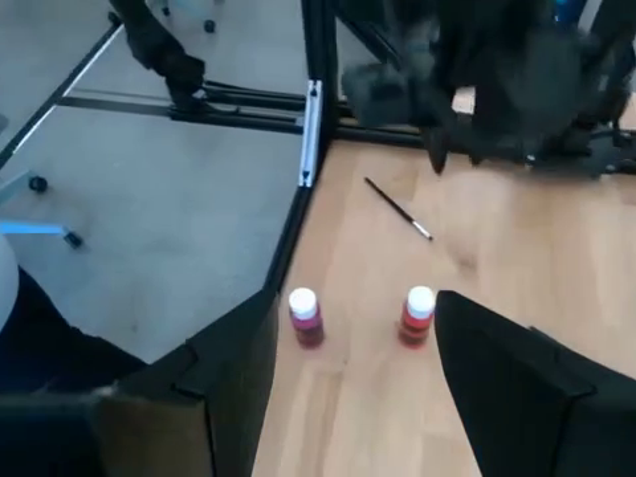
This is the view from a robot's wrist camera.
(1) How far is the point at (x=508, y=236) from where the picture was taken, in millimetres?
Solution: roughly 570 millimetres
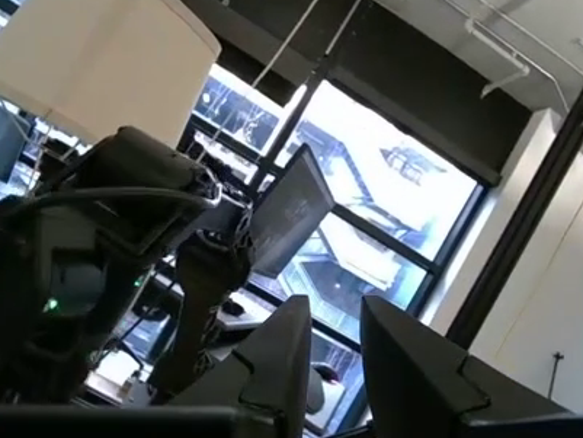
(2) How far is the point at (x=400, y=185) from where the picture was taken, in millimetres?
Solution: roughly 3669 millimetres
